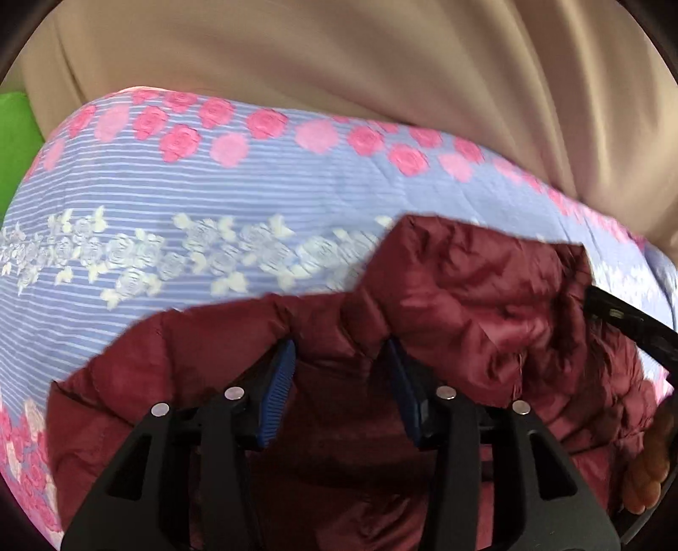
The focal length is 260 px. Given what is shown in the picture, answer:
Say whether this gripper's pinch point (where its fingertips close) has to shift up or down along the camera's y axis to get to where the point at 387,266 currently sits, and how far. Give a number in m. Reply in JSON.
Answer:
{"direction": "up", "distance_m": 0.042}

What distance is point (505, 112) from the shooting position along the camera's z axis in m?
0.17

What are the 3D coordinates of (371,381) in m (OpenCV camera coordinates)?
(0.015, 0.045, 0.110)

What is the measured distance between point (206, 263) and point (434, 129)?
0.23m

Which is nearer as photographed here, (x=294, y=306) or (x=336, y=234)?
(x=294, y=306)

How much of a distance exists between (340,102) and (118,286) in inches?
8.92

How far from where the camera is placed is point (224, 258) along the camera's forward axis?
13.9 centimetres

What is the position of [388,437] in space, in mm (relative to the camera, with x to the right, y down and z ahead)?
(23, 71, 101)

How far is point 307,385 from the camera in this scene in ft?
0.37

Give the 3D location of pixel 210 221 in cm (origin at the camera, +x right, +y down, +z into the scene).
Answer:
(-8.0, -3.7, 14.7)

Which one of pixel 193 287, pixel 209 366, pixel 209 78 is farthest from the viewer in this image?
pixel 209 78

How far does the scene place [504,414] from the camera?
6.4 centimetres

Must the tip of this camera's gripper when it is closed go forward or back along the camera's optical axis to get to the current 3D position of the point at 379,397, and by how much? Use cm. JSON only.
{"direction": "back", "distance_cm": 2.3}

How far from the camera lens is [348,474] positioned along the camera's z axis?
95mm

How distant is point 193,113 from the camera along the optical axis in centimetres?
15.7

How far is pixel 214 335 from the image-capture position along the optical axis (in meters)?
0.11

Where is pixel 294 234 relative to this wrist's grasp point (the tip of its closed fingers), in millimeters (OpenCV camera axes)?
(-25, -61, 20)

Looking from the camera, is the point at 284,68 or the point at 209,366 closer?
the point at 209,366

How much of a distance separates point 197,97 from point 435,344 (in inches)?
10.00

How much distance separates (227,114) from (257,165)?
0.06m

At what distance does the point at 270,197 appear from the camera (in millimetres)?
160

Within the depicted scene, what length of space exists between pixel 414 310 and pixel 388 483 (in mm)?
83

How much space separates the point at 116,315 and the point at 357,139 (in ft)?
0.69

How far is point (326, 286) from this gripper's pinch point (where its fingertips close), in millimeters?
33

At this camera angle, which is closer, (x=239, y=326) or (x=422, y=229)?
(x=239, y=326)

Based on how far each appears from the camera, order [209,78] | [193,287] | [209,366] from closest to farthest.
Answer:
[209,366] < [193,287] < [209,78]

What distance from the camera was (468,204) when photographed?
0.17 metres
